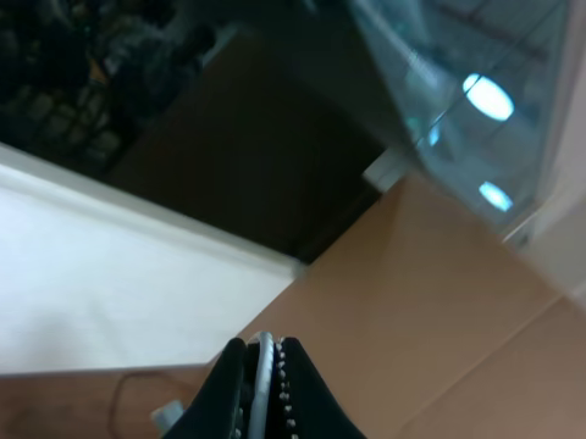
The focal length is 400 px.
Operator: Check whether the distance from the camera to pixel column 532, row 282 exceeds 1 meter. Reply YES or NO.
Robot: NO.
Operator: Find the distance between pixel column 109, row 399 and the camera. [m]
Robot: 0.762 meters.
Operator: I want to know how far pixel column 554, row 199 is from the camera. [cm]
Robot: 241.4 centimeters.
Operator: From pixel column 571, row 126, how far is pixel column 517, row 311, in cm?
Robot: 105.5 centimeters.
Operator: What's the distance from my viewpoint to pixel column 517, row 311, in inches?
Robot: 32.4 inches.
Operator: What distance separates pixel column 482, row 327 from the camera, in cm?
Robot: 84.2 centimeters.
